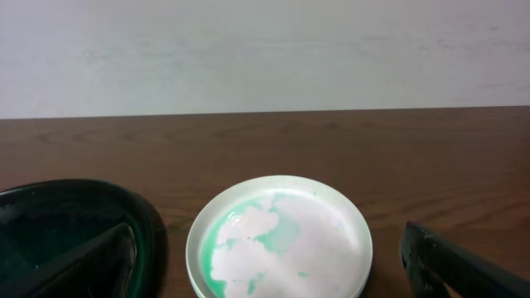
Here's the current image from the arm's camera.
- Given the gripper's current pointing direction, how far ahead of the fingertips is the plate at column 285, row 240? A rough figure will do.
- 0.15 m along the approach axis.
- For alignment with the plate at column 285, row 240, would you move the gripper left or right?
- Right, I think.
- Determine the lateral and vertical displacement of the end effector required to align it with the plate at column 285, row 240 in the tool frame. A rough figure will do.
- Move 0.02 m right and 0.14 m down.
